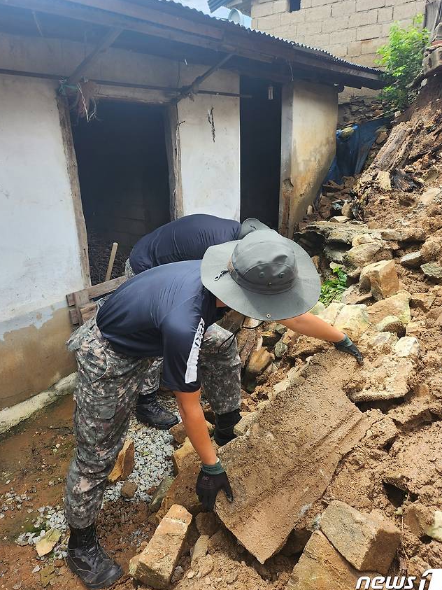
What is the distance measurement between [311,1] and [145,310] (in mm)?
9349

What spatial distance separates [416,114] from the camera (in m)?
6.49

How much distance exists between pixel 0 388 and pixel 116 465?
153 cm

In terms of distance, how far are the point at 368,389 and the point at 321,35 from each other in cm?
890

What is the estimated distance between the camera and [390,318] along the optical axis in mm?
3155

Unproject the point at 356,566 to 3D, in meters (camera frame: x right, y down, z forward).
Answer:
(0.59, 1.18, 1.70)

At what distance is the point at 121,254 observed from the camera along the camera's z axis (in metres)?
7.22

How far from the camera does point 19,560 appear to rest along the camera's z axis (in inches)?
104

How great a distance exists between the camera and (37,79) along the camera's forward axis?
360 cm

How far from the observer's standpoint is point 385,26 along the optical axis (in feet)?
25.9

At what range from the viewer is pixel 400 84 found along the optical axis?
7554 mm

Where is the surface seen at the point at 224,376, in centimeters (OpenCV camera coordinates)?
(2, 62, 298)

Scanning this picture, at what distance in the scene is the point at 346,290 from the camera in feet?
13.7

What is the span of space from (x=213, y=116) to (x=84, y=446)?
14.7 feet

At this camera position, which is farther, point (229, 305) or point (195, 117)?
point (195, 117)

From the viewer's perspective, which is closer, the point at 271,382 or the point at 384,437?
the point at 384,437

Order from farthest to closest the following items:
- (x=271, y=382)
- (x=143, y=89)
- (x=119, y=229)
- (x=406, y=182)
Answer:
1. (x=119, y=229)
2. (x=406, y=182)
3. (x=143, y=89)
4. (x=271, y=382)

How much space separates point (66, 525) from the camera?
2.85 metres

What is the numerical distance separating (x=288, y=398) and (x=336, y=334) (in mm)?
518

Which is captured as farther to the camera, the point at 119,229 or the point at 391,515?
the point at 119,229

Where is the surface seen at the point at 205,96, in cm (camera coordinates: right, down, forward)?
(-21, -258, 510)

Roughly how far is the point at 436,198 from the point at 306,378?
135 inches

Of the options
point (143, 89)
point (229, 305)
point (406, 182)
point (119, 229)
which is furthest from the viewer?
point (119, 229)
